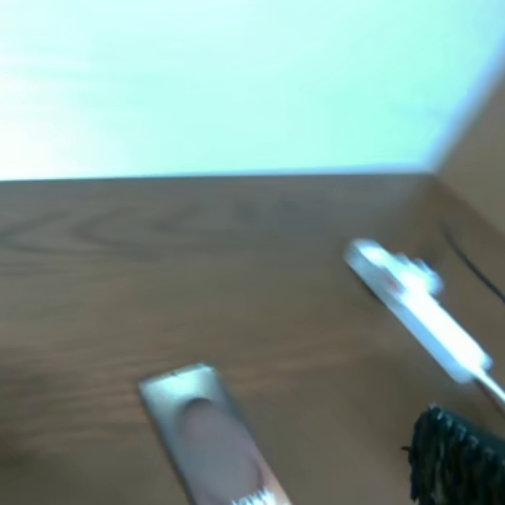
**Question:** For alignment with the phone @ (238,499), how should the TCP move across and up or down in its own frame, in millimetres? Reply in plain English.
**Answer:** It's 40 mm right and 265 mm down in the gripper's frame.

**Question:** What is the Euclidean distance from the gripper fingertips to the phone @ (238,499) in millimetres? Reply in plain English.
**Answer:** approx 328 mm

